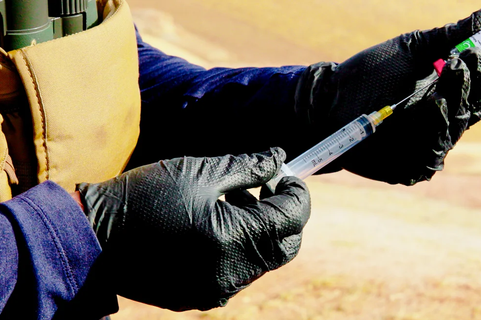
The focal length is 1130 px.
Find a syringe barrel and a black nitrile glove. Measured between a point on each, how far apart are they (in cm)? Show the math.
Syringe barrel: pixel (331, 147), depth ≈ 93.2 cm
Black nitrile glove: pixel (195, 228), depth ≈ 76.4 cm
Gap across the image ≈ 11.1 cm
Depth gap = 93.2 − 76.4 = 16.8 cm
Distance = √(gap across the image² + depth gap²) = √(11.1² + 16.8²) = 20.1 cm
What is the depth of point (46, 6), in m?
0.817
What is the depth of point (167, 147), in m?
1.016
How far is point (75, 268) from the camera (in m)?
0.743
